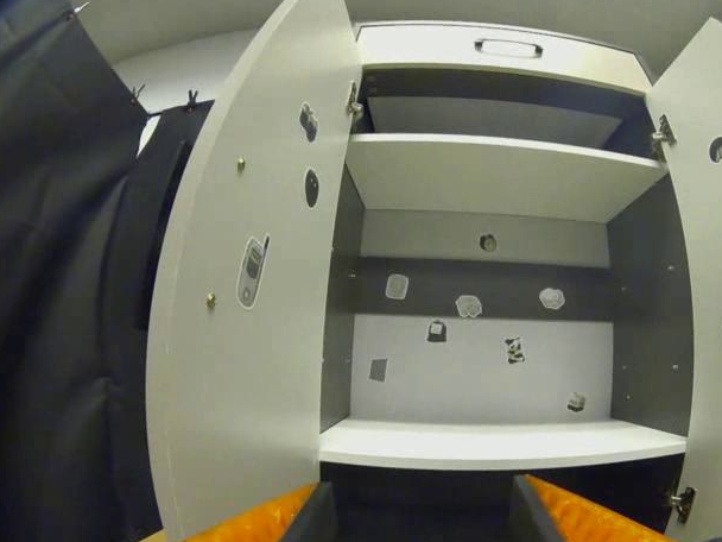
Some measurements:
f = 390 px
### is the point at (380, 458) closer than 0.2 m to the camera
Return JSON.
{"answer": false}

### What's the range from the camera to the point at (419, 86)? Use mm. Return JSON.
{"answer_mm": 695}

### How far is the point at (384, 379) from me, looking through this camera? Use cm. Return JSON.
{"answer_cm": 78.1}

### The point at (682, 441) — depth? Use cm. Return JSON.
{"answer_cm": 33.7}

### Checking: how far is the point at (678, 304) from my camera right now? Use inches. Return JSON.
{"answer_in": 17.8}

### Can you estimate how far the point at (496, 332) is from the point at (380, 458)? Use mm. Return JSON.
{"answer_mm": 461}

